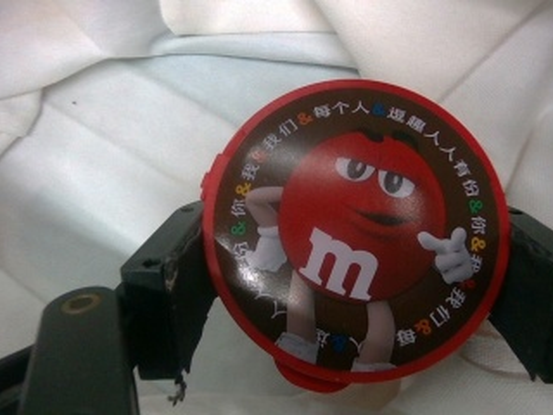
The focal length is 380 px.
### Compared to 5.6 inches, is the tin wider? Yes or no?
No

